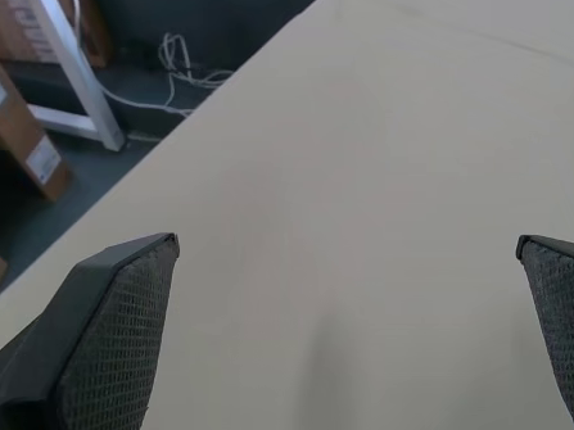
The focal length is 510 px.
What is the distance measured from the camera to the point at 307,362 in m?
0.178

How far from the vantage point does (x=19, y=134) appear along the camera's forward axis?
1069mm

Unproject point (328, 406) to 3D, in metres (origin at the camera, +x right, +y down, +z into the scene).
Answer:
(0.014, 0.064, 0.168)

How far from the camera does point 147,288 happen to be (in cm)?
8.6

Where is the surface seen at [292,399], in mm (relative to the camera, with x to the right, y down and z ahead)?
(2, 62, 170)

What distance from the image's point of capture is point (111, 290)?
0.072 m

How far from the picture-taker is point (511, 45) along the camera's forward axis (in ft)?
0.959

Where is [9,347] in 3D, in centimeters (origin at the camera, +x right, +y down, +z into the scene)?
(-3.5, 1.7, 6.5)

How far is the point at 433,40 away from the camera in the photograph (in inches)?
11.88

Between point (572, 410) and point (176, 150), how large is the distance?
21.6cm

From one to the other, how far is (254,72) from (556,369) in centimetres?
24.4

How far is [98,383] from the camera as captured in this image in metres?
0.067

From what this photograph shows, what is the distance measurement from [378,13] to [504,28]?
3.10 inches

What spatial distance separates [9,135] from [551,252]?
3.783 ft

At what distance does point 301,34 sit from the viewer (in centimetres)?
31.6

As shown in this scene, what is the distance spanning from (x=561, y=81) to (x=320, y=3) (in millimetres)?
161

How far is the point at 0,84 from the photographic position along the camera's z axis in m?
1.010
